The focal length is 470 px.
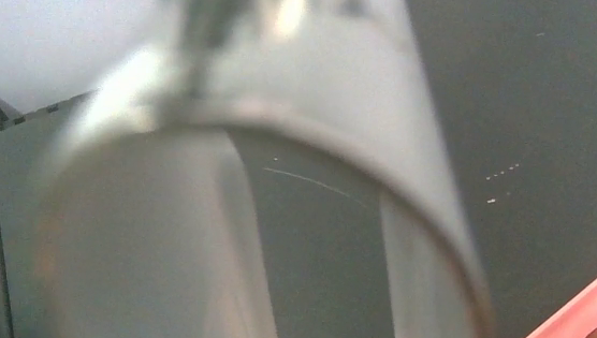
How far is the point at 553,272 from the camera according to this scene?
271 mm

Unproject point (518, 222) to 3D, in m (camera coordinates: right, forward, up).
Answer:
(0.148, 0.298, -0.036)

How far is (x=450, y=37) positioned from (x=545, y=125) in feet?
0.46

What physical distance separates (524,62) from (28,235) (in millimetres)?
424

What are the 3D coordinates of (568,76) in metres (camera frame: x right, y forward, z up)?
(0.239, 0.390, 0.082)

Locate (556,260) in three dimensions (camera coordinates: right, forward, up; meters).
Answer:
(0.164, 0.277, -0.058)

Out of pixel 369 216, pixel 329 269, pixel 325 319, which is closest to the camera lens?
pixel 325 319

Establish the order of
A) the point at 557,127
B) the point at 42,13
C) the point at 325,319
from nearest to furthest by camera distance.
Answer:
the point at 325,319, the point at 557,127, the point at 42,13

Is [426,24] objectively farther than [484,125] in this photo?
Yes

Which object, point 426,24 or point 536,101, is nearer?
point 536,101

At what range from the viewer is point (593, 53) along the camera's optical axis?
0.41 m

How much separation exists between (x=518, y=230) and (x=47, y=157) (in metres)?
0.36

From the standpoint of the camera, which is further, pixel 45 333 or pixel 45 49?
pixel 45 49

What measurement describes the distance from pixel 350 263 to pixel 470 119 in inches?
6.48

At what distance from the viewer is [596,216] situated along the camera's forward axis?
29.4cm

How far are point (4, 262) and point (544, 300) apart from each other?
350 millimetres

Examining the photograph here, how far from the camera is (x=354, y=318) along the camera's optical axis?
26.9 centimetres

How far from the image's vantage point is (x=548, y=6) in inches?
18.30

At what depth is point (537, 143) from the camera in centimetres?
34.2

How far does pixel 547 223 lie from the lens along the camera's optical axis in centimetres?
29.5

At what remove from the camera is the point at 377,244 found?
11.85 inches

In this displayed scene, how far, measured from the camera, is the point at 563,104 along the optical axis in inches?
14.49

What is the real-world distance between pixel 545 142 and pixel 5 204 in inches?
16.09
